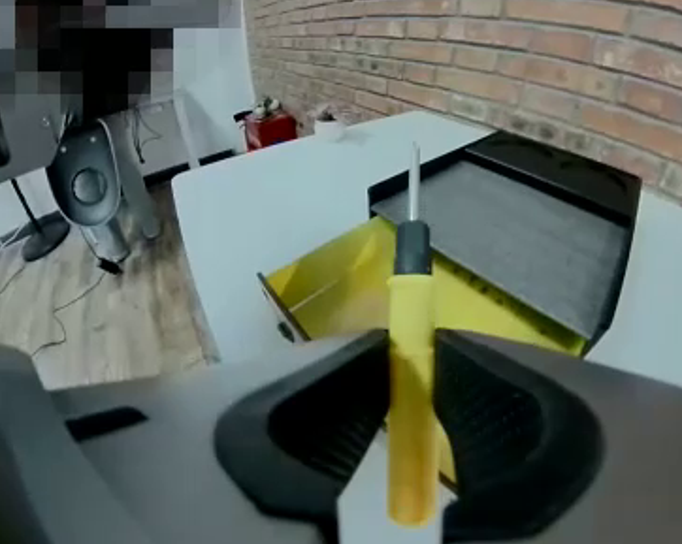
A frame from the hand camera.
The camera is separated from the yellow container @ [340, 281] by 26.1 cm.
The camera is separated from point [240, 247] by 31.6 cm.
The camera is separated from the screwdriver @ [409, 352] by 11.3 cm.
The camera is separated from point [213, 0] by 134.1 cm.
